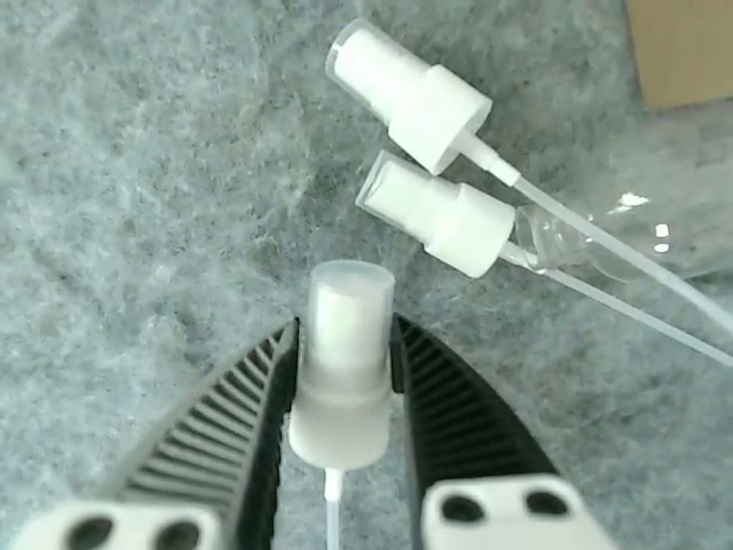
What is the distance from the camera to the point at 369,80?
0.429ft

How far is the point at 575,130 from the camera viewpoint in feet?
0.482

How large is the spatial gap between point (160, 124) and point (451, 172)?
82 mm

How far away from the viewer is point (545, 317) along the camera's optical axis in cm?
15.5

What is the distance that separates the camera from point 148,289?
15.4cm

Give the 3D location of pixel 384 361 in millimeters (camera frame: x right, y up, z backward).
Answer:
(6, -21, -124)

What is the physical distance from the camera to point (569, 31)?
14.1 cm

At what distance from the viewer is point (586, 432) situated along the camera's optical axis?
0.163m

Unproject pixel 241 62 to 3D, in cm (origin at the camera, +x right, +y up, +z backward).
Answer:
(-3.2, 5.7, -14.2)

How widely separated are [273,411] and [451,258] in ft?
0.209

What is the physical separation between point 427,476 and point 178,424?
0.147 feet

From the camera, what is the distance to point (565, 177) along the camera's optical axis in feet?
0.492

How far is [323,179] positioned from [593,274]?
0.270 ft

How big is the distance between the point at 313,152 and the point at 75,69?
68mm

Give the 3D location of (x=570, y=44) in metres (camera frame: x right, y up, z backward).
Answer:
(0.058, 0.062, -0.142)

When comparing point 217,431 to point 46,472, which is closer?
point 217,431

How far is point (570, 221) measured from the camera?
14.4 cm

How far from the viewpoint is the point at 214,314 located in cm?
15.4

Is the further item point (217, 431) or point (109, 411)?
point (109, 411)

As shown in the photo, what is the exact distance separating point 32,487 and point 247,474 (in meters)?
0.128

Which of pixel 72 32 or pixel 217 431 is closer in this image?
pixel 217 431
